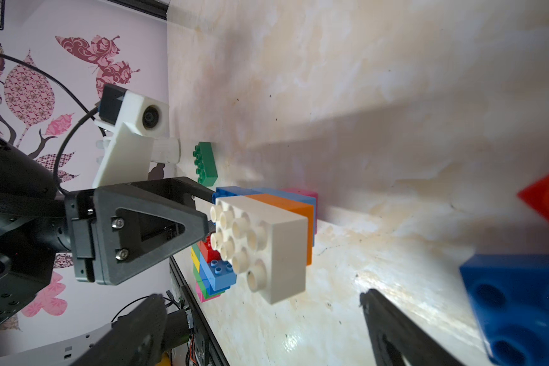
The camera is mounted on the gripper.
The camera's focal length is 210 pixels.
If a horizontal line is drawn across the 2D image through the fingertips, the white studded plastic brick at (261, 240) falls above it.
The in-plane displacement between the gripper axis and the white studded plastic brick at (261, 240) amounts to 0.2 centimetres to the left and 2.3 centimetres up.
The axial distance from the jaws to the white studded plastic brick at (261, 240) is 1.4 centimetres.
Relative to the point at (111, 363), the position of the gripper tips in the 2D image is higher.
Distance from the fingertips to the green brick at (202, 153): 30.3 centimetres.
